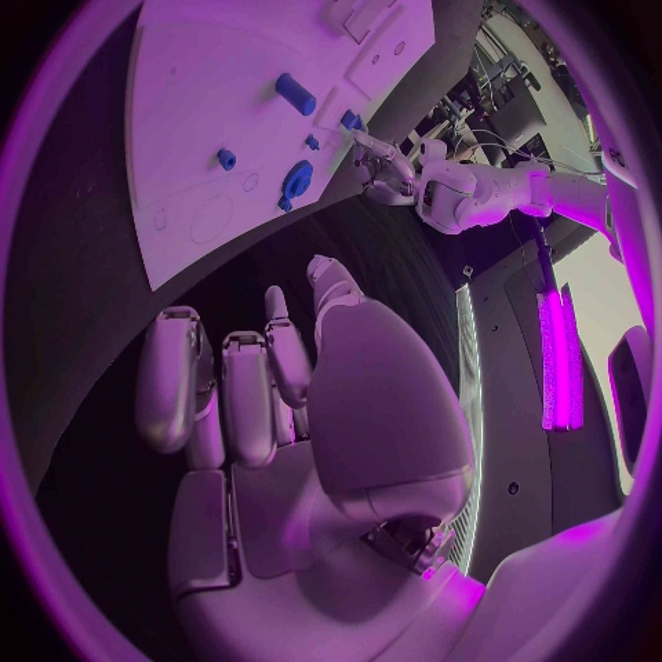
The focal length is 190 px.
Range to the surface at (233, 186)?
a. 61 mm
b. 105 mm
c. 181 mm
c
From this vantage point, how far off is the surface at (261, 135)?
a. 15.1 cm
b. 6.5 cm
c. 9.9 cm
a
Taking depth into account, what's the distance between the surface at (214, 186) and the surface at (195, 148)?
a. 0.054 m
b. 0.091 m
a
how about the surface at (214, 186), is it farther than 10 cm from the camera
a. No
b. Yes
b
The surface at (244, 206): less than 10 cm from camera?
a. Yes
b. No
b
